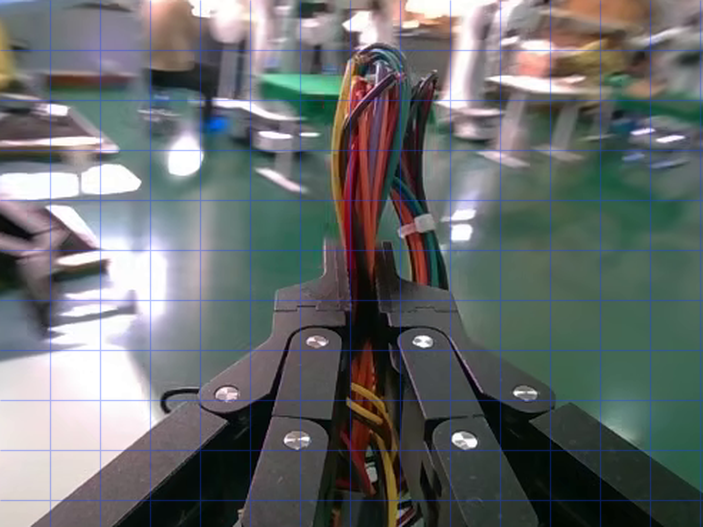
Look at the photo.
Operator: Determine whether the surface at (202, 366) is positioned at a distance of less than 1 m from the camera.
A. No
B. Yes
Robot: A
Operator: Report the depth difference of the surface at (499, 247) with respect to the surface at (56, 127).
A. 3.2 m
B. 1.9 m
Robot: B
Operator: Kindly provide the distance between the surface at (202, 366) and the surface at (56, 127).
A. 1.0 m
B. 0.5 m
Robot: A
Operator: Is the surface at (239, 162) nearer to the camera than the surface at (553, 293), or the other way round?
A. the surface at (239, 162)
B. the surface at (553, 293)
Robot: B
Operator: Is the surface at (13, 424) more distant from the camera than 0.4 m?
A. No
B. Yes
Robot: B
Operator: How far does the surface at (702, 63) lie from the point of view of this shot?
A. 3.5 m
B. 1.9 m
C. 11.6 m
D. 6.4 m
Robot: D
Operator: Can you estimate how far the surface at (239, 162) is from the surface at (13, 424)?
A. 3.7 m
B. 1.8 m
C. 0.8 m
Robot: A
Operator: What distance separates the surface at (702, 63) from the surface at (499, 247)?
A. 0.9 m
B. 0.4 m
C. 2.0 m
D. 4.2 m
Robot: D
